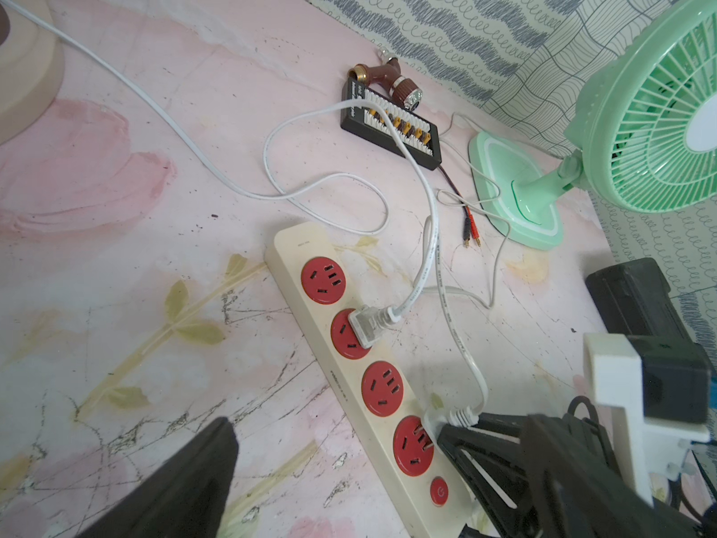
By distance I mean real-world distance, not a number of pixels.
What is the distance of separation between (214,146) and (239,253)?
98 millimetres

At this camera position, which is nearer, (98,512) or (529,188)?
(98,512)

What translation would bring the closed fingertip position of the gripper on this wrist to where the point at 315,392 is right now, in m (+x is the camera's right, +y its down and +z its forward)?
(-0.039, 0.040, 0.142)

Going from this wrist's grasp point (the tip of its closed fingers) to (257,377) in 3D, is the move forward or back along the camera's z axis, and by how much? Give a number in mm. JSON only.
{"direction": "forward", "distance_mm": 128}

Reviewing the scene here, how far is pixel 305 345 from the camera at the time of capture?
9.75 inches

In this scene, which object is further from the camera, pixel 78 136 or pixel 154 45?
pixel 154 45

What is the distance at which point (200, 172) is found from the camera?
10.20 inches

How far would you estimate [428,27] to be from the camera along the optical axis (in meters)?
0.470

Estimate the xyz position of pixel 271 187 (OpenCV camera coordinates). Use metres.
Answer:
(-0.079, -0.072, 0.286)

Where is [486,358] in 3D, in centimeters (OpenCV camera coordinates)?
(14.6, 9.5, 33.5)

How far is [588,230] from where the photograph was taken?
60.6cm

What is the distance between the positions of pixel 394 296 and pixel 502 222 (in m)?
0.230

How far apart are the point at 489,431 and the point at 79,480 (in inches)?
9.48

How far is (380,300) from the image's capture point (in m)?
0.298

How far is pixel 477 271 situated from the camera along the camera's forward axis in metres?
0.382

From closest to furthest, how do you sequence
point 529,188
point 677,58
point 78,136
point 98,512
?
point 98,512, point 78,136, point 677,58, point 529,188

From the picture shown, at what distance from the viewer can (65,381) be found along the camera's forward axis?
0.180m

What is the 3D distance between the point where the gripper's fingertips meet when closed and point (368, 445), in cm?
15.5

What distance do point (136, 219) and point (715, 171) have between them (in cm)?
57.2

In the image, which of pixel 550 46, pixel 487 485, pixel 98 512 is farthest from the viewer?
pixel 550 46

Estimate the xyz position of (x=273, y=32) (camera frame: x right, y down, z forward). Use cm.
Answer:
(-10.0, -26.4, 36.2)

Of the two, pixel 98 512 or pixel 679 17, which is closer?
pixel 98 512

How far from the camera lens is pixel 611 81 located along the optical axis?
0.281 meters

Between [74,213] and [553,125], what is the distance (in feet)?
2.621

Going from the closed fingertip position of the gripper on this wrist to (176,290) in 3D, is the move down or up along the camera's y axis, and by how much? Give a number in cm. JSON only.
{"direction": "up", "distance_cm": 3.5}

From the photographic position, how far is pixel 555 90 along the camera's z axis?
563mm

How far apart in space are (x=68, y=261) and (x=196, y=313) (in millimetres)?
77
